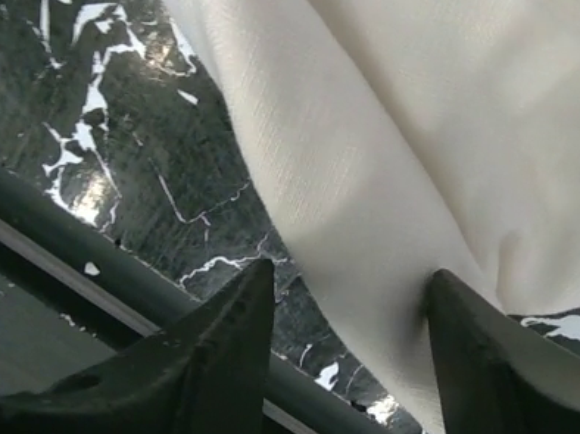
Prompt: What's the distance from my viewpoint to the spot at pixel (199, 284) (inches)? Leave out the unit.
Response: 8.0

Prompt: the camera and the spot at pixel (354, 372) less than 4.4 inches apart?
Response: no

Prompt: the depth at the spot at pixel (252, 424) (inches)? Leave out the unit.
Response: 5.0

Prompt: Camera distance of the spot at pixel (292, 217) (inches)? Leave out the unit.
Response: 5.4

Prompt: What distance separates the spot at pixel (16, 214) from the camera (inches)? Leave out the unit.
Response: 8.5

